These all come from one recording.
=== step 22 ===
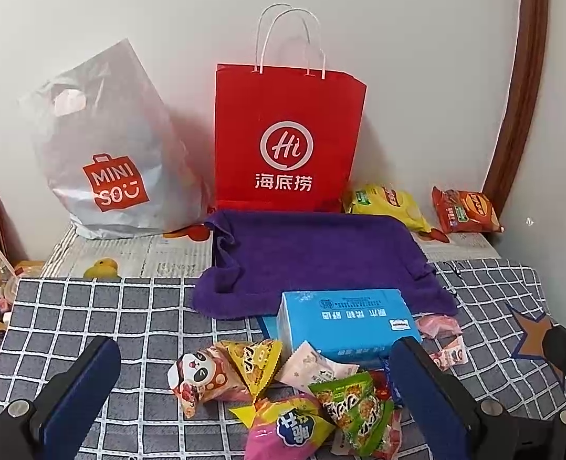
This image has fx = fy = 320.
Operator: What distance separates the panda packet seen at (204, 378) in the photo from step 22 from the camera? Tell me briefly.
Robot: Estimated at 26.6 cm.
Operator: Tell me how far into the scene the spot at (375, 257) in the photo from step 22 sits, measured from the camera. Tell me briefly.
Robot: Depth: 52.9 cm.
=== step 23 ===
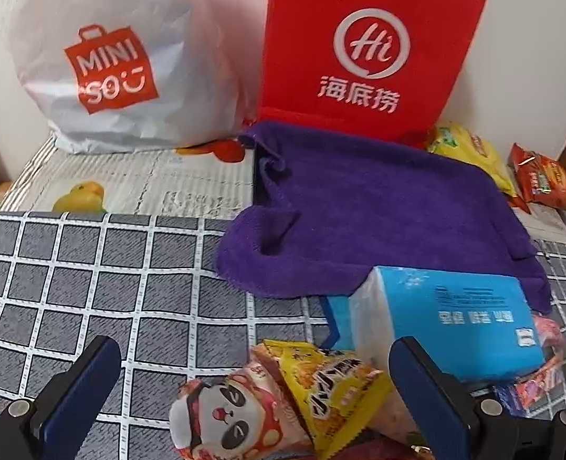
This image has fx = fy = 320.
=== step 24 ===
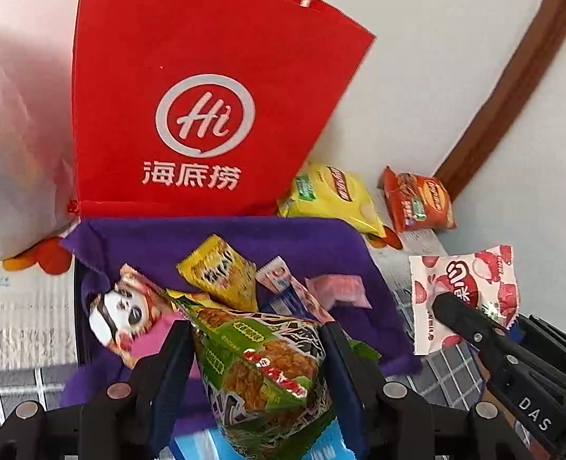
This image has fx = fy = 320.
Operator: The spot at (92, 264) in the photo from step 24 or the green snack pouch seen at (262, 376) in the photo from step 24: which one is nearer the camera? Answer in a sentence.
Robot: Pretty sure it's the green snack pouch seen at (262, 376) in the photo from step 24.
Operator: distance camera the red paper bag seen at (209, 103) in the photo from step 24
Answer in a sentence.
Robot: The camera is 24.4 cm from the red paper bag seen at (209, 103) in the photo from step 24.
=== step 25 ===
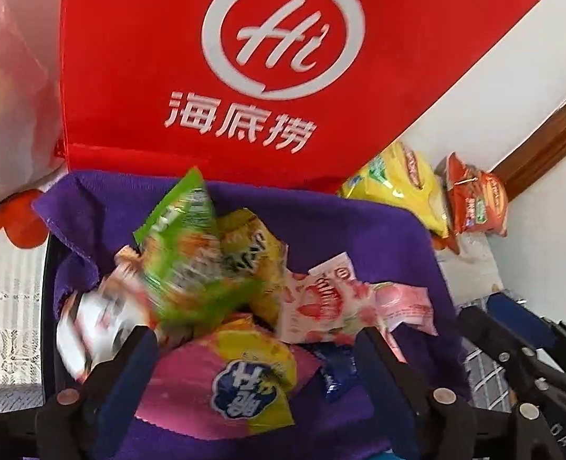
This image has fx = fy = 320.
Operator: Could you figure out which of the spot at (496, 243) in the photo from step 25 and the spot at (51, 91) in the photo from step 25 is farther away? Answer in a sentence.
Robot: The spot at (496, 243) in the photo from step 25 sits farther back.
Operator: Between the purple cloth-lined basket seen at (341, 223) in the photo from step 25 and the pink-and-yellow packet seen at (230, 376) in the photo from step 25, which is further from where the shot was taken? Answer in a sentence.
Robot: The purple cloth-lined basket sits farther back.
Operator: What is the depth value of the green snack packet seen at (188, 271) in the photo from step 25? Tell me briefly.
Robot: Estimated at 16.0 cm.
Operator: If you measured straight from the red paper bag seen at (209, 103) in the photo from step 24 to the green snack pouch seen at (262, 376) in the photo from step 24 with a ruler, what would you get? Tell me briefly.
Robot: About 22.2 cm apart.
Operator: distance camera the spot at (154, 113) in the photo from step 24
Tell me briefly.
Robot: About 23.3 cm.
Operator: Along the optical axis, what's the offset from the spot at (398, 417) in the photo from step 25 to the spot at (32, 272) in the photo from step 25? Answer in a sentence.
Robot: It's 9.4 cm farther away.
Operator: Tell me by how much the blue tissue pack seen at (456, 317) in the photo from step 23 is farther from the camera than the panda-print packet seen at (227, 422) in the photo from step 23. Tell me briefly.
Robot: Something like 6.0 cm.
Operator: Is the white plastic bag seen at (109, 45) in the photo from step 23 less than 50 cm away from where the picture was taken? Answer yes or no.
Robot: yes
